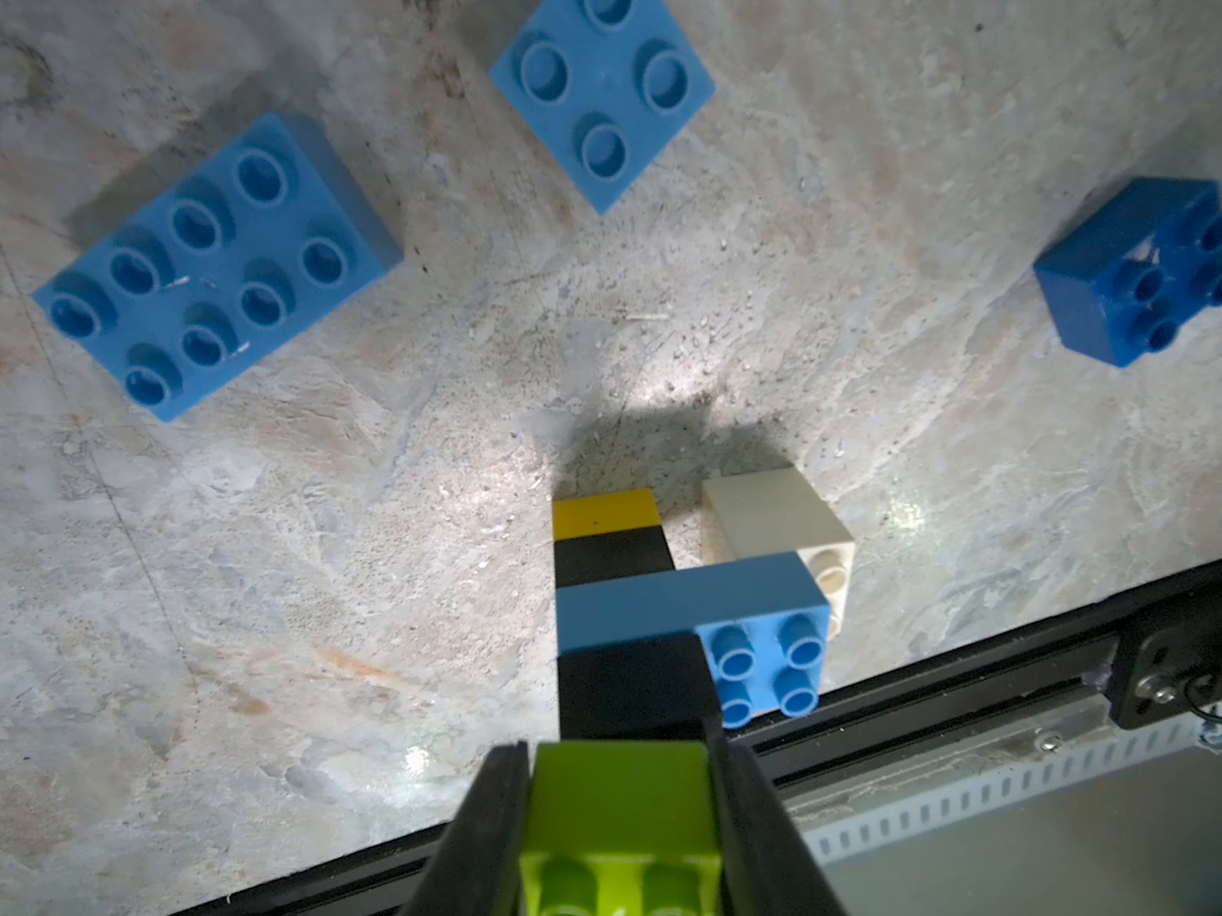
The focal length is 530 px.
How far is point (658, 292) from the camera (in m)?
0.139
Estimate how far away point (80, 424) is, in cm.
13.7
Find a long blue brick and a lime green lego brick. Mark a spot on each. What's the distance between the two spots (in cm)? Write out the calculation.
Long blue brick: at (242, 255), depth ≈ 10.7 cm
Lime green lego brick: at (622, 835), depth ≈ 7.1 cm
Gap in the image plane ≈ 11.6 cm
Depth gap = 10.7 - 7.1 = 3.6 cm
Distance = √(gap in the image plane² + depth gap²) = √(11.6² + 3.6²) = 12.1 cm
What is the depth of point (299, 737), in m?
0.200
